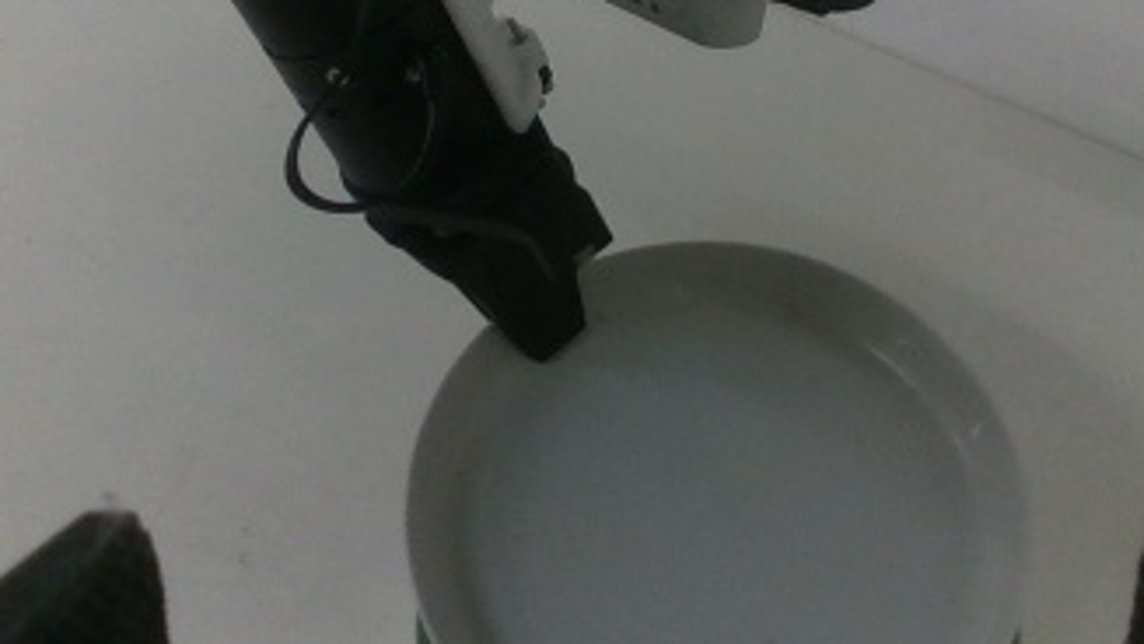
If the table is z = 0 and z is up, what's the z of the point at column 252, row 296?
0.0 cm
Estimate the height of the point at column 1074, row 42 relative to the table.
3.2 cm
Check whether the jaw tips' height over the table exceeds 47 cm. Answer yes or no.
No
